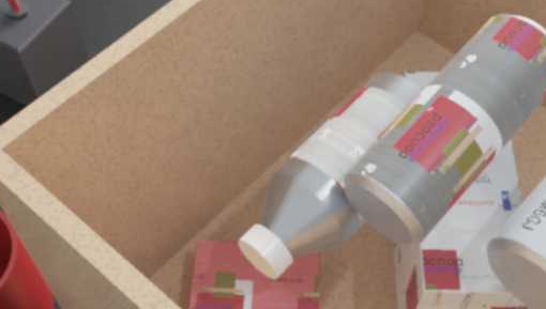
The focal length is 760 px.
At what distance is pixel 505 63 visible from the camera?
397 mm

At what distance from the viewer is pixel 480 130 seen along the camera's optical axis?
0.387m

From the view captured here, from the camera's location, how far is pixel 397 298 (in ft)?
1.740

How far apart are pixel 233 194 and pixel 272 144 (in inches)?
1.88

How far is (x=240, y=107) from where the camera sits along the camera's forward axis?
0.504m

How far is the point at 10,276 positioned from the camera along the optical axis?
453 mm

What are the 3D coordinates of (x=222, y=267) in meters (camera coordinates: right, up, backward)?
(-0.035, -0.078, -0.519)

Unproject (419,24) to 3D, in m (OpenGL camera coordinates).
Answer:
(0.130, 0.116, -0.676)

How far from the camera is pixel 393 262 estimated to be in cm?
55.2

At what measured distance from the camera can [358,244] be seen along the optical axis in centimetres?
56.1

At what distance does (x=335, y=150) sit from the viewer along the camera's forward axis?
425 mm

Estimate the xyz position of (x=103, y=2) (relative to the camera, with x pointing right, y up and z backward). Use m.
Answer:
(-0.158, 0.142, -0.709)

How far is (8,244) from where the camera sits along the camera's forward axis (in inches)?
20.42
